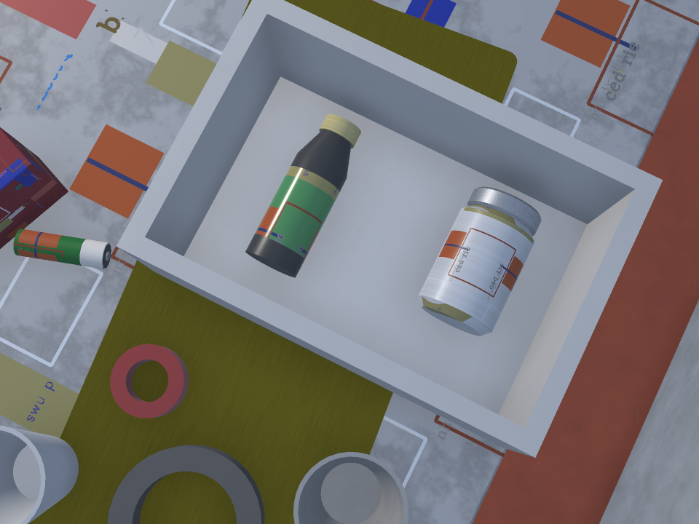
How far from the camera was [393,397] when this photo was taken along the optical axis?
675mm

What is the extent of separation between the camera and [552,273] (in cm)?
68.6

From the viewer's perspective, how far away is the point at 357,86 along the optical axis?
646mm

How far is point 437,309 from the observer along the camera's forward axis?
63.0cm

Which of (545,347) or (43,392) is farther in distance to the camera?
(43,392)

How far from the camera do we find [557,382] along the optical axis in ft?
1.826

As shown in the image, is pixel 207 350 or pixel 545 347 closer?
pixel 545 347

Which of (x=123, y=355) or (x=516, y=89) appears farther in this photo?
(x=516, y=89)

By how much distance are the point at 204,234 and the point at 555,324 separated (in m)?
0.276

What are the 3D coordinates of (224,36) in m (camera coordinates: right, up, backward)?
(-0.103, 0.186, -0.720)

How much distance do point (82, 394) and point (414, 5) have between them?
0.410 meters

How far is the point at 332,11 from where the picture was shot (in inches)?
28.45

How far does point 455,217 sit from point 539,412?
0.193 meters

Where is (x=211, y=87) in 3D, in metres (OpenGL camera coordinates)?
(-0.092, 0.117, -0.587)

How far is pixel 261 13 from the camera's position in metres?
0.595

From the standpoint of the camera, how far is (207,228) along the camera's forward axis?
69.1cm

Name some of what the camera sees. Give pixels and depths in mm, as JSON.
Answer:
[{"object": "jar", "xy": [480, 261], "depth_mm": 626}]

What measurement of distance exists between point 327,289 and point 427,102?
0.168 m
